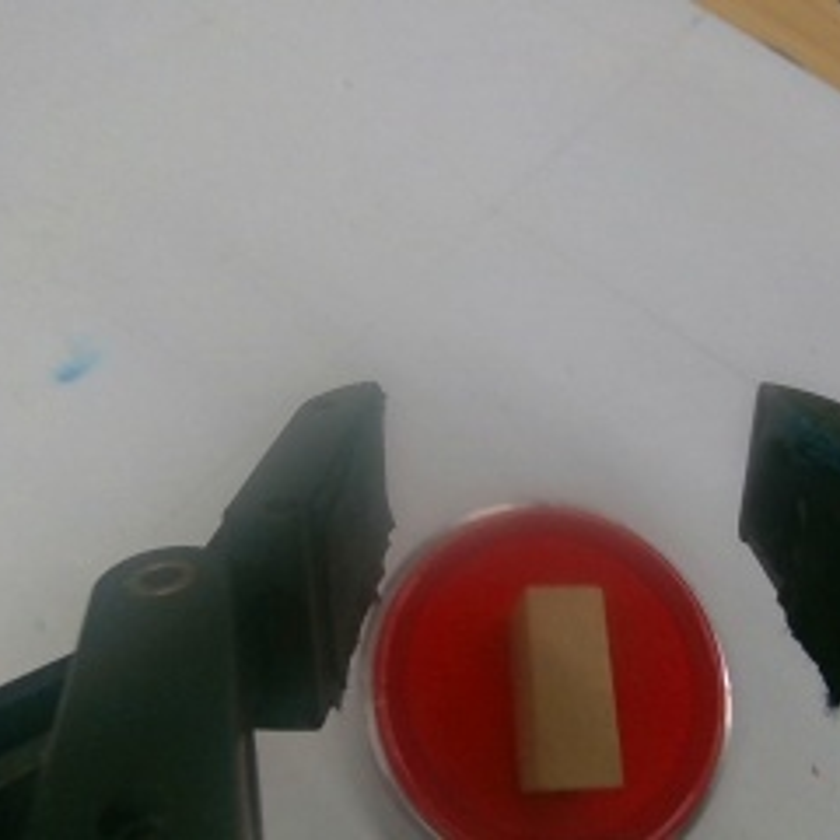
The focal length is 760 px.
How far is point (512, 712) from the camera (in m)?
0.154
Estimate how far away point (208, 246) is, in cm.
21.1
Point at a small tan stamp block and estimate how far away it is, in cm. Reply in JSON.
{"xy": [568, 687], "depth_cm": 13.5}
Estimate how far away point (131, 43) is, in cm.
24.2
